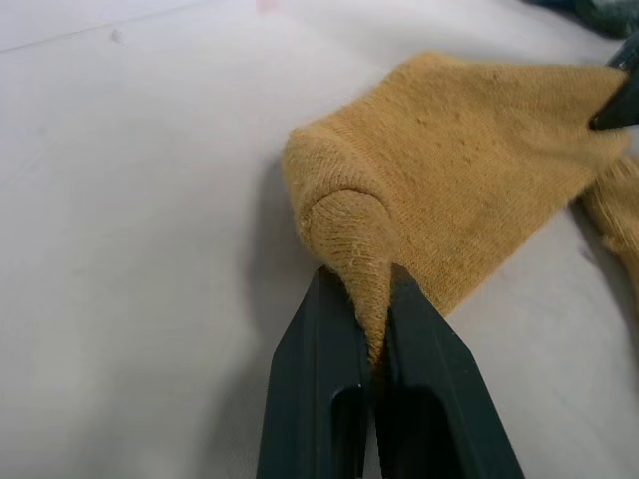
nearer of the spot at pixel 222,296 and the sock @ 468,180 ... The spot at pixel 222,296
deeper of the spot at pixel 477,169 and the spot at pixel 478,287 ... The spot at pixel 477,169
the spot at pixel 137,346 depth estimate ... 9.6cm
